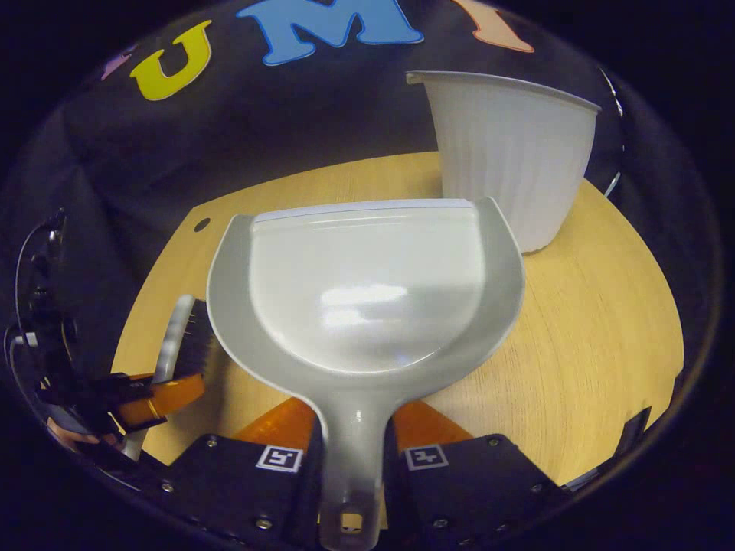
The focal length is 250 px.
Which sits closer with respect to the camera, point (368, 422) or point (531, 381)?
point (368, 422)

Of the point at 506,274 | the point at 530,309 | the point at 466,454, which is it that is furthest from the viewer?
the point at 530,309

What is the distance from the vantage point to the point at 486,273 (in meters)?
0.160

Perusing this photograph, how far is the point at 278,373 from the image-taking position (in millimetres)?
124

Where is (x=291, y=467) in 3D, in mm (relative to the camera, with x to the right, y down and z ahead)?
(-23, 69, 55)

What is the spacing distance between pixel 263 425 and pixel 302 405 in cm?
2.9

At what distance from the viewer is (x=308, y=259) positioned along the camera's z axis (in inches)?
6.96

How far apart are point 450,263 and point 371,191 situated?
0.263 meters

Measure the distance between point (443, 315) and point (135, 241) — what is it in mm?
973

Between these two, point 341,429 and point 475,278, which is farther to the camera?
point 475,278

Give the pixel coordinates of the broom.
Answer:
[184,340]

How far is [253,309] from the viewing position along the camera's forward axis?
0.521ft

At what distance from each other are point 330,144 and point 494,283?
46.9 centimetres

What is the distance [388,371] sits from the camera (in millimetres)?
141

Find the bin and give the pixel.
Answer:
(513, 153)

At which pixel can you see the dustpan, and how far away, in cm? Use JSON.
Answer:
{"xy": [364, 295], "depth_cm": 16.8}

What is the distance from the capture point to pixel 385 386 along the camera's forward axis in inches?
4.99

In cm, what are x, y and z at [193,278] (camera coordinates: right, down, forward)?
(-28.7, -0.3, 34.7)

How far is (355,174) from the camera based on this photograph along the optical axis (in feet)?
1.441

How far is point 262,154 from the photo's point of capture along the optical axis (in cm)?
47.0
